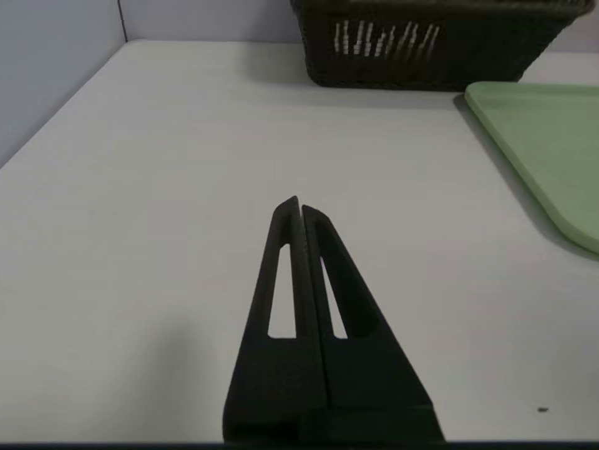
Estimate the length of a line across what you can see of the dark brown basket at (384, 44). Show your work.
True span ≈ 24.3 cm
Edge pixels: (304, 45), (548, 45)
Span in pixels = 548 - 304 = 244 px
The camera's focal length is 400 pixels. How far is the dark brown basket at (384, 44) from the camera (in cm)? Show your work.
Distance = focal length * true span / span in pixels = 400 * 24.3 / 244 = 39.8 cm
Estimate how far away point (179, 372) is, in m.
0.20
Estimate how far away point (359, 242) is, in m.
0.27
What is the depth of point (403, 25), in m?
0.39
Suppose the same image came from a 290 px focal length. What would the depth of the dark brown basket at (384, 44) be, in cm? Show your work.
Distance = focal length * true span / span in pixels = 290 * 24.3 / 244 = 28.9 cm
